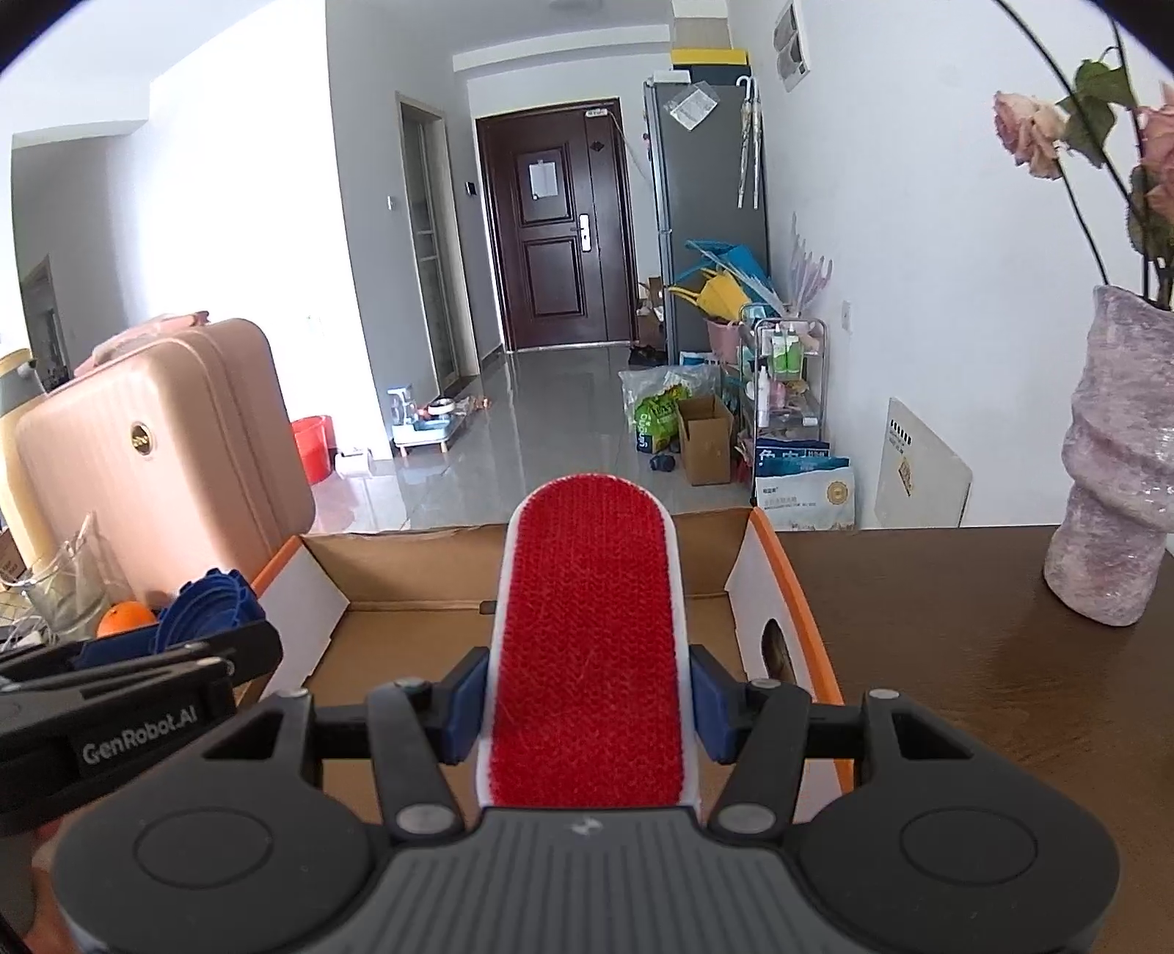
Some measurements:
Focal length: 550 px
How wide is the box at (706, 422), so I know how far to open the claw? Approximately 0.20 m.
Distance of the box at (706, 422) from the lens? Estimated at 1.99 m.
